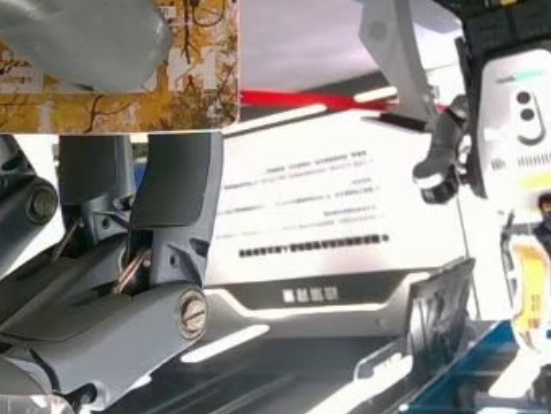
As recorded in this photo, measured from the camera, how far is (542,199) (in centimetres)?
182.2

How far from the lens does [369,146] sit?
7.293m

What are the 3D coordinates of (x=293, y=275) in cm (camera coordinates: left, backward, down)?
(-15.0, -764.1, 72.4)

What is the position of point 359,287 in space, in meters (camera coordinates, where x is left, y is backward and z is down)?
(-0.801, -7.358, 0.796)

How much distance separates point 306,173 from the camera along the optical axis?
24.782ft

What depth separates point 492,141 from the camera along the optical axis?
5.979 ft

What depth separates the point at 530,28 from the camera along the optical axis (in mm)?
1745

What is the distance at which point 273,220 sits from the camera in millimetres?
7709

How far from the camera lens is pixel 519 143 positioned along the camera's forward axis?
1790 mm

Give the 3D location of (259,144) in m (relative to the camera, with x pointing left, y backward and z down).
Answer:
(0.206, -7.745, -0.690)

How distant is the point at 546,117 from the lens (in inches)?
68.49

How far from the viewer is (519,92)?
1.760 metres
